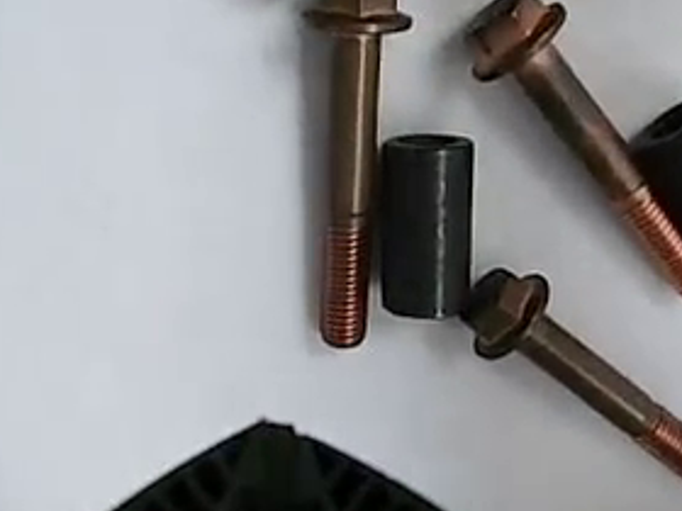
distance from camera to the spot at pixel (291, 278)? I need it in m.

0.229

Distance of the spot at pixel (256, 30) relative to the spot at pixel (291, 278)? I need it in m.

0.051

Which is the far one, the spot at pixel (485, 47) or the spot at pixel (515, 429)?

spot at pixel (515, 429)

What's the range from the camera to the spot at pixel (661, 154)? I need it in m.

0.214

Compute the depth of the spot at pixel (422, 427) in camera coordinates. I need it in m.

0.238

